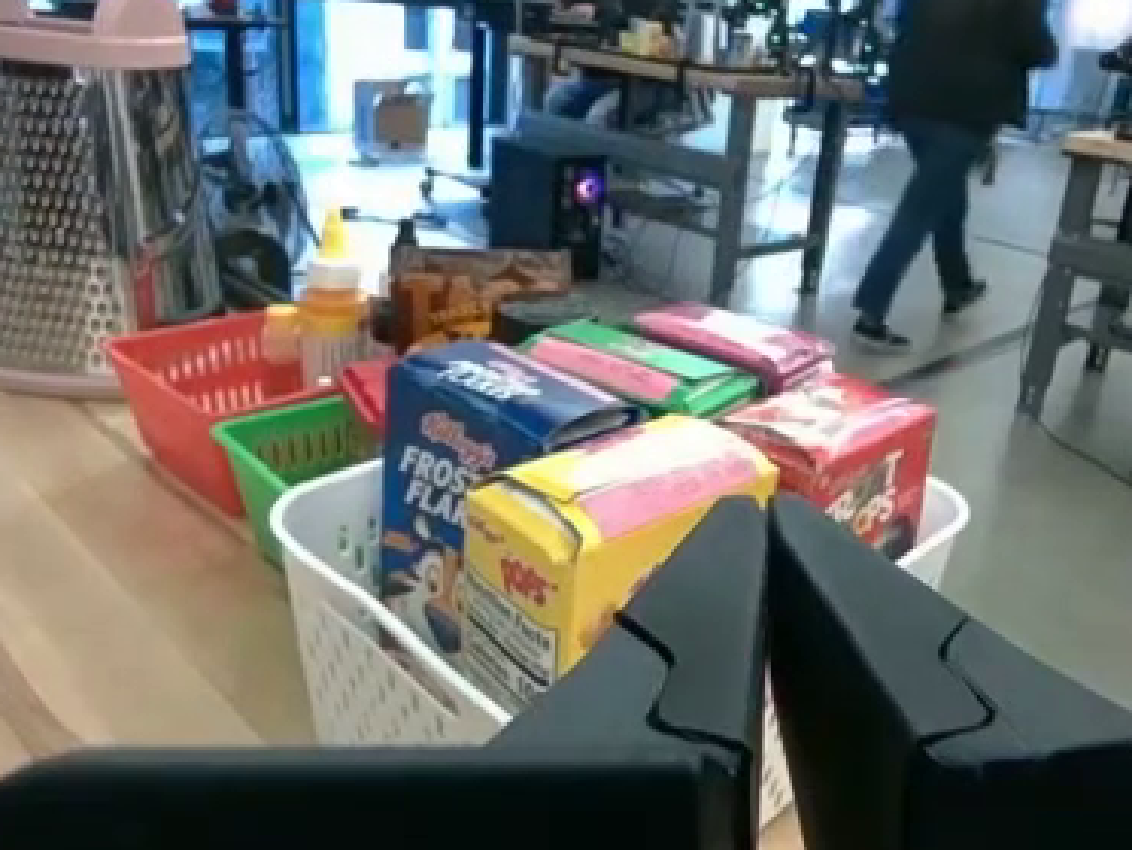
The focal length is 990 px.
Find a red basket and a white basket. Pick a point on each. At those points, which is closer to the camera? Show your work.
Red basket: pixel (192, 365), depth ~ 49.3 cm
White basket: pixel (396, 699), depth ~ 25.4 cm
Comparison: 25.4 < 49.3
Closer to the camera: white basket
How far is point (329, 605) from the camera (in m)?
0.26
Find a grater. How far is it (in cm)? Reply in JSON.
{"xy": [77, 250], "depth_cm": 53.1}
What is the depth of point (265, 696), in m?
0.34
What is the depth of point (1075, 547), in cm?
179.5
